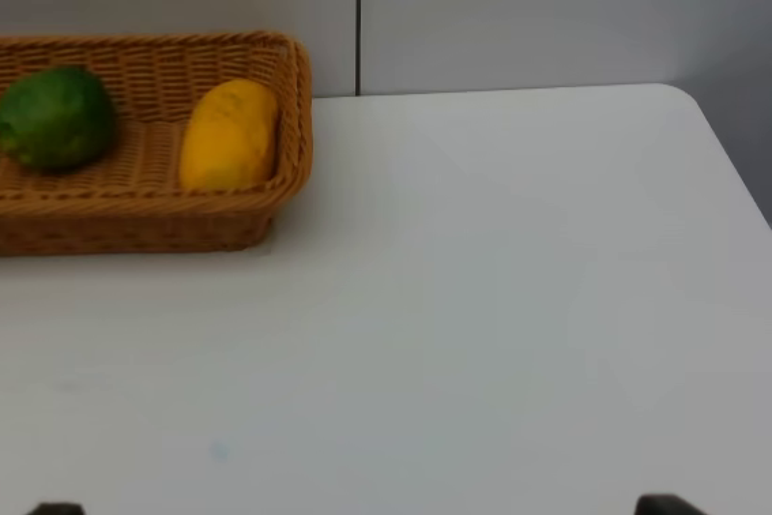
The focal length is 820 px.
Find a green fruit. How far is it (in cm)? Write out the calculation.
Position in the image: (53, 119)
Opposite edges: (40, 73), (64, 168)
Span in pixels = sqrt((64 - 40)^2 + (168 - 73)^2) = 98 px
Real span: about 6.4 cm
Distance from the camera = focal length * real span / span in pixels = 820 * 6.4 / 98 = 53.6 cm
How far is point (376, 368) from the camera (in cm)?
46.6
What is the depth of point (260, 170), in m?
0.52
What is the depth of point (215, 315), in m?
0.50
